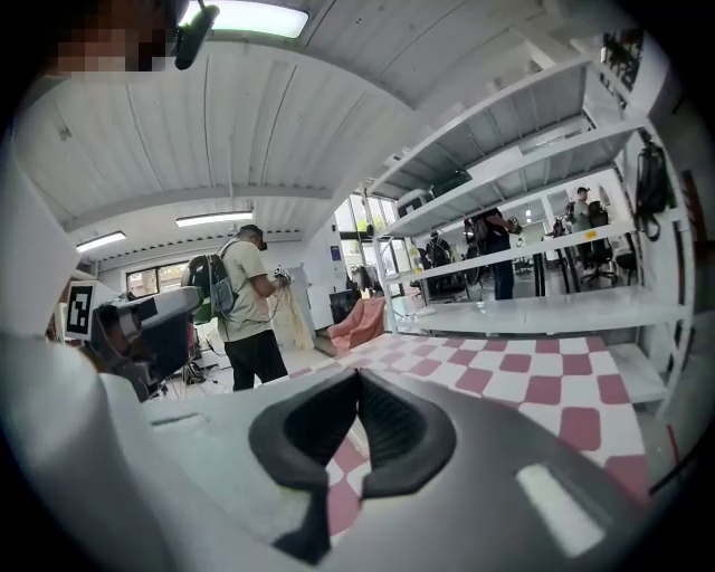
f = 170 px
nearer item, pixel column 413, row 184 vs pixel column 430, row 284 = pixel column 413, row 184
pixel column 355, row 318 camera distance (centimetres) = 247
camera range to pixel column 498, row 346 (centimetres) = 40
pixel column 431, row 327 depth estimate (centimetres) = 117
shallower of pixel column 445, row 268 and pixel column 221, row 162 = pixel column 445, row 268
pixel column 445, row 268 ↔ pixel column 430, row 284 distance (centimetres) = 133
